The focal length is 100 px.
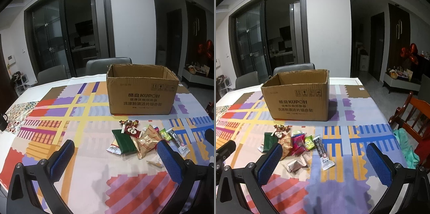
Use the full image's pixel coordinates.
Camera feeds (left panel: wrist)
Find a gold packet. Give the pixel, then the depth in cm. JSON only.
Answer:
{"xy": [147, 143], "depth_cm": 22.8}

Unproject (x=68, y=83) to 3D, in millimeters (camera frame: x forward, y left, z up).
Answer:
(705, 288, 177)

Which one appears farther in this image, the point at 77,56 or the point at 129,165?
the point at 77,56

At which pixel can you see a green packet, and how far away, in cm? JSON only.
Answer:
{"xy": [124, 141], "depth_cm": 26.2}

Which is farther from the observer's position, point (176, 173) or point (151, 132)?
point (151, 132)

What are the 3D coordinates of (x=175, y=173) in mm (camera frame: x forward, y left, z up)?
(54, -55, -53)

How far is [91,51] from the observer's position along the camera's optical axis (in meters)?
3.007

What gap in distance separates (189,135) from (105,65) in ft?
2.339

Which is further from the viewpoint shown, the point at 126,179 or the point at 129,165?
the point at 129,165

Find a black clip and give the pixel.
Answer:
(1, 123)

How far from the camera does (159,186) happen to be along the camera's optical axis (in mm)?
162

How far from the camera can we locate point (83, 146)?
288 mm

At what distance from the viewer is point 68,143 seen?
3.88 inches

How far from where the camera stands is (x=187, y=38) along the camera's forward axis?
136.5 cm

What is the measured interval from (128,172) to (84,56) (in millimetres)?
3597

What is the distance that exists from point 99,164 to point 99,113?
0.201m

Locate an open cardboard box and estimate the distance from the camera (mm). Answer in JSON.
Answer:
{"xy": [142, 89], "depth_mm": 290}

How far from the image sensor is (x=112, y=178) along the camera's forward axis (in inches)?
8.00

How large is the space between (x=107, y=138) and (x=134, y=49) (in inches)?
52.45

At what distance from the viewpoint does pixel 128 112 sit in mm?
361

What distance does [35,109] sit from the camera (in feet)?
1.644
